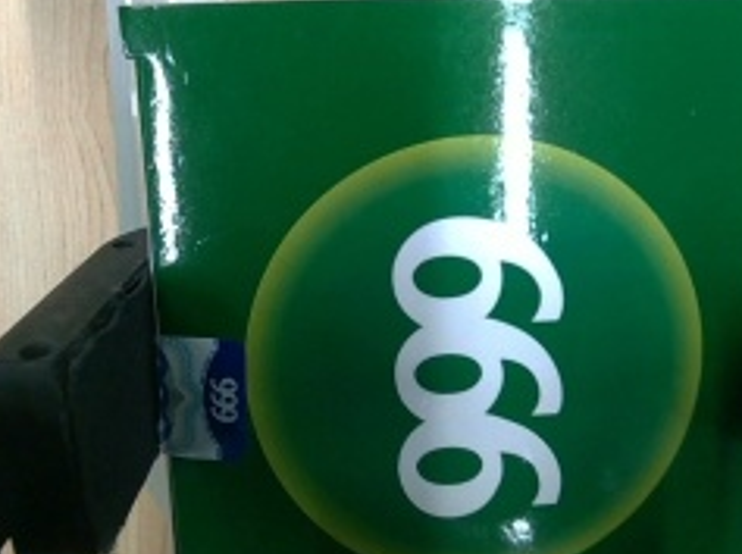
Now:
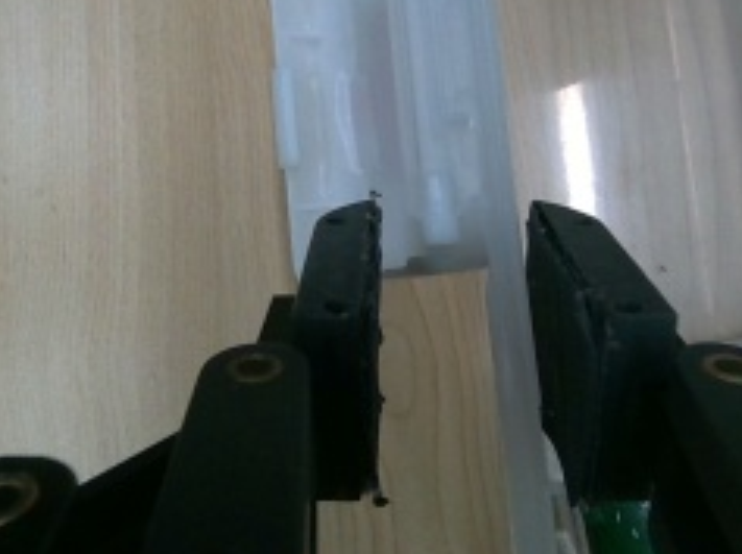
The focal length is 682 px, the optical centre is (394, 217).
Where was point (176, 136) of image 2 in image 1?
out of view
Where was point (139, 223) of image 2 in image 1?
out of view
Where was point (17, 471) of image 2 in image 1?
on the gripper
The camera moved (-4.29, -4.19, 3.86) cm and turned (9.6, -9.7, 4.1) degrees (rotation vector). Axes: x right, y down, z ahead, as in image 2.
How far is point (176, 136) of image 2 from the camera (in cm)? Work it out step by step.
Match in image 1: out of view, so can't triangulate
Depth by eye ≈ 18.9 cm
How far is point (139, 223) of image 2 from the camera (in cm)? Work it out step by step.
Match in image 1: out of view, so can't triangulate
Depth by eye ≈ 18.7 cm
